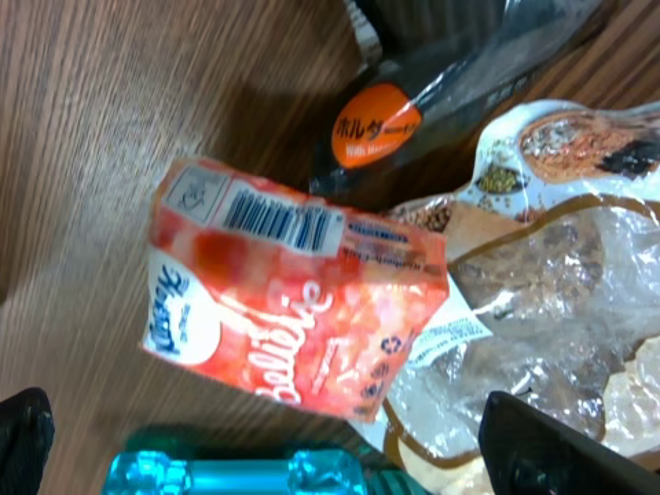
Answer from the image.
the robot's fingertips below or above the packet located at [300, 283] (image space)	below
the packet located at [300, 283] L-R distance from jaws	0.8 centimetres to the right
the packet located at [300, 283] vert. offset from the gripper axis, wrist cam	2.2 centimetres up
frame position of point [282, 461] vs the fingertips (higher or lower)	lower
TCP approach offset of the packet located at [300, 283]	1.6 centimetres
